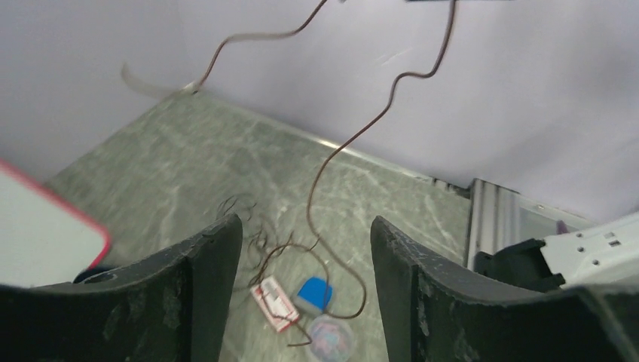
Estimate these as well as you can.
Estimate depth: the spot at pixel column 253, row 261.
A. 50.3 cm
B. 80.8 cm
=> A
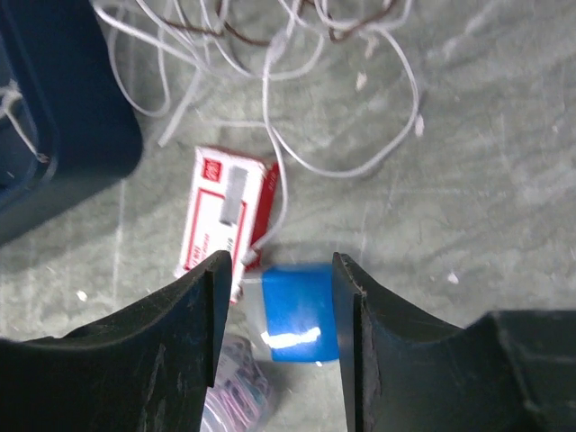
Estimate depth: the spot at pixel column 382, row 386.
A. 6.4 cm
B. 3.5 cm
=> A
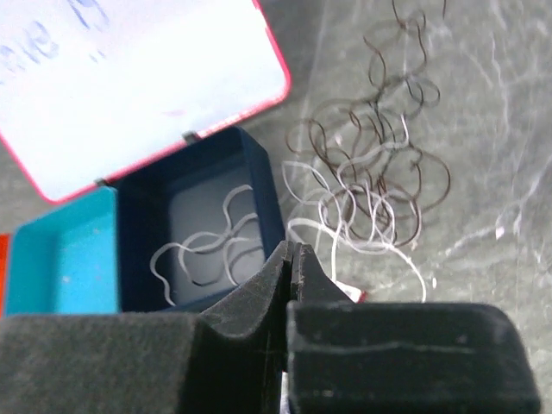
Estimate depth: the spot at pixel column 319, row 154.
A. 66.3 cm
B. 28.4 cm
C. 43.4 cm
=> C
